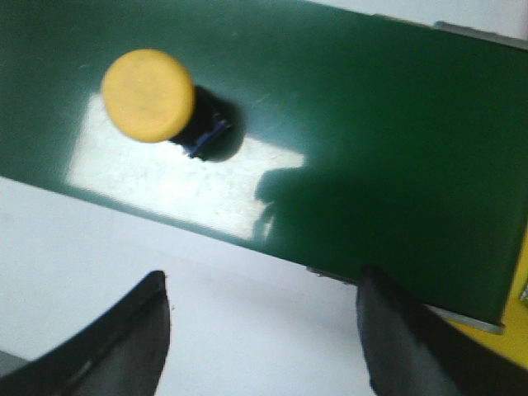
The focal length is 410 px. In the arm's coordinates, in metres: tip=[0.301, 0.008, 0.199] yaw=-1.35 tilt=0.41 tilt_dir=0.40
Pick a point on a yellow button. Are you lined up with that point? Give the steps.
Yellow button: at (147, 88)
Going straight down, the gripper lands at: (285, 252)
Gap right in the picture ≈ -0.032 m
Gap up in the picture ≈ 0.059 m
Picture right, in the arm's axes = (cos(yaw), sin(yaw)) = (cos(-1.35), sin(-1.35)) = (0.219, -0.976)
Picture up, in the arm's axes = (-sin(yaw), cos(yaw)) = (0.976, 0.219)
Move = gap right × picture right + gap up × picture up = -0.032 × (0.219, -0.976) + 0.059 × (0.976, 0.219) = (0.051, 0.044) m
Goal = tip + move = (0.301, 0.008) + (0.051, 0.044) = (0.352, 0.052) m
Distance to move = √(0.051² + 0.044²) = 0.067 m
Lined up (within 0.02 m)? 0.067 ≥ 0.02, so no
